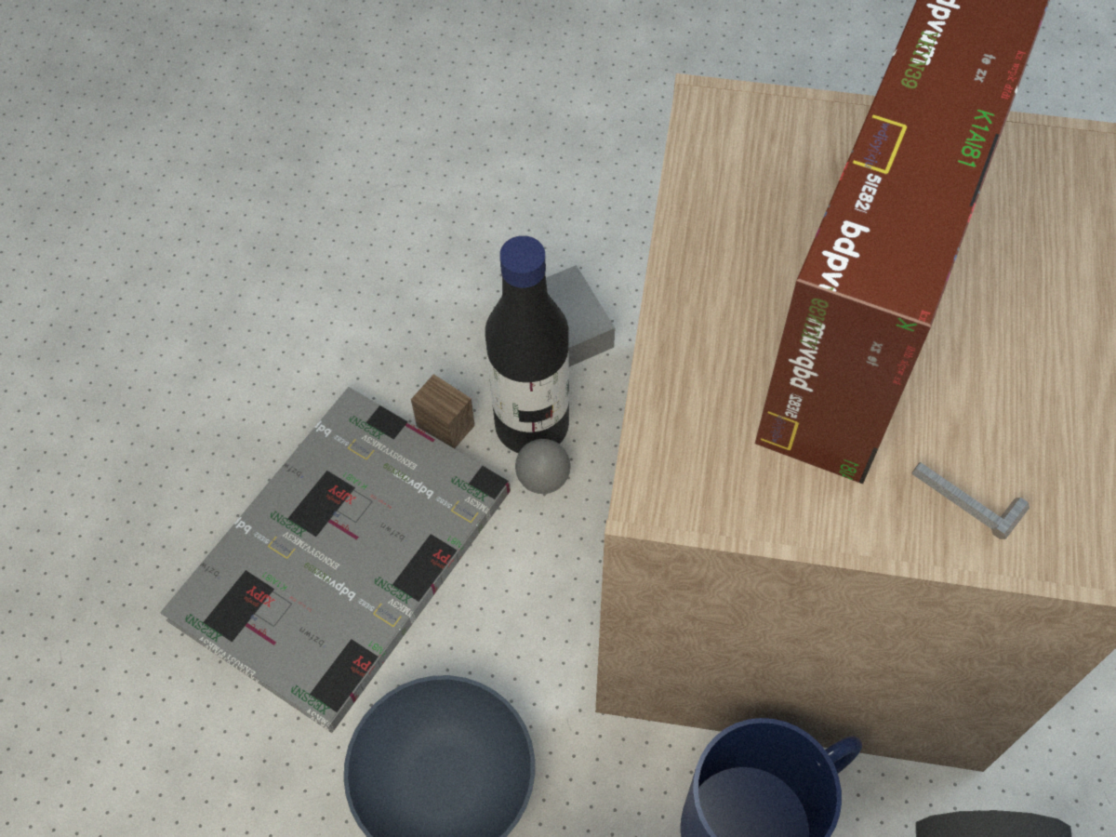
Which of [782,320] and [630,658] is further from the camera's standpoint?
[630,658]

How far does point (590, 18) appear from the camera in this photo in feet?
4.26

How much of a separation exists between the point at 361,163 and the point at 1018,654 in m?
0.73

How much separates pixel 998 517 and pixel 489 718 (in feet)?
1.35

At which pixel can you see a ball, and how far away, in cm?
[542,466], 102.2 cm

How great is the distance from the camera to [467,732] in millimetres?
959

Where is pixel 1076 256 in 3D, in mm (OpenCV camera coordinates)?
(297, -93, 774)

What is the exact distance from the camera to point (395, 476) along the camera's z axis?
1.04 m

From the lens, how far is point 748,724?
85.1 centimetres

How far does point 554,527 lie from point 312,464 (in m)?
0.20

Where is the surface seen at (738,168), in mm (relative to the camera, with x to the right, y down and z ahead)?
(108, -149, 807)

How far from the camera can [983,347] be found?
0.75m

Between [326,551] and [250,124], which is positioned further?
[250,124]

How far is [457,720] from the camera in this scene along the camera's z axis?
0.96 m

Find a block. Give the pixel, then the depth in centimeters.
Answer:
[443, 411], 104.2 centimeters

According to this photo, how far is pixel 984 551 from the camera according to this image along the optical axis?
2.255 feet

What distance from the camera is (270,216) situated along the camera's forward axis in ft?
3.90

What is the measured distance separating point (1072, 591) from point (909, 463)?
0.336 feet

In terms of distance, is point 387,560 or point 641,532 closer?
point 641,532
